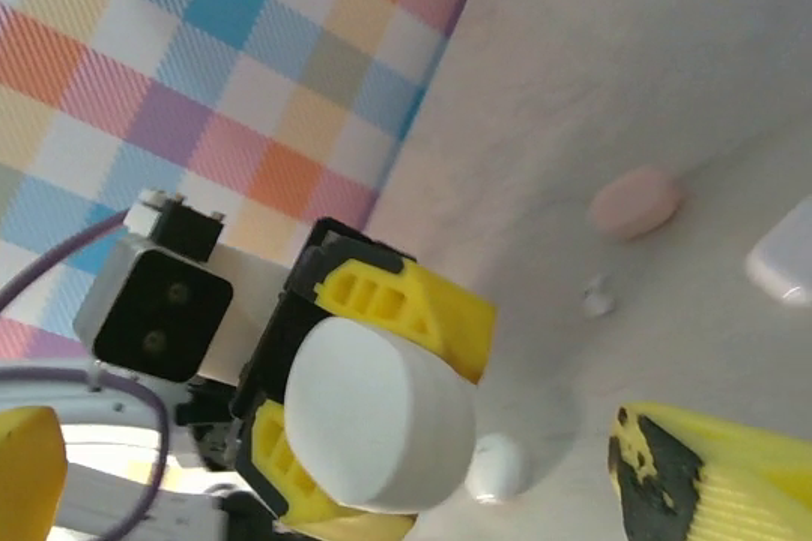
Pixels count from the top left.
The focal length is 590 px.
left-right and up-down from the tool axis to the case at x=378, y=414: 0.01 m right, then 0.03 m down.
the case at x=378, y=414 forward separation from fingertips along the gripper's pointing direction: 0.03 m.
